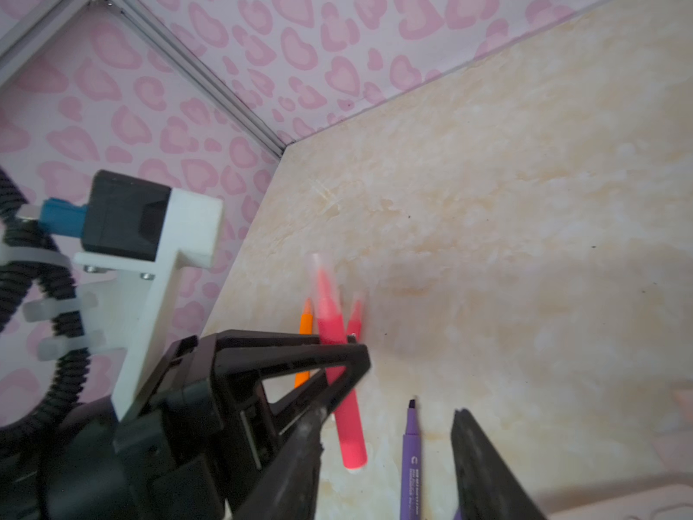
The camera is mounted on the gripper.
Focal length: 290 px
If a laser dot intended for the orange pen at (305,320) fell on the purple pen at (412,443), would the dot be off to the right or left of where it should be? right
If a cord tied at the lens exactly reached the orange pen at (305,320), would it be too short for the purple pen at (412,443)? no
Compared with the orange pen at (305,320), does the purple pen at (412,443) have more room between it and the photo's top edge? yes
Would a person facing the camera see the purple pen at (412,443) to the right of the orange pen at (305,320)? no
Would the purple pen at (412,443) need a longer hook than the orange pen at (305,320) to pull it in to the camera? no
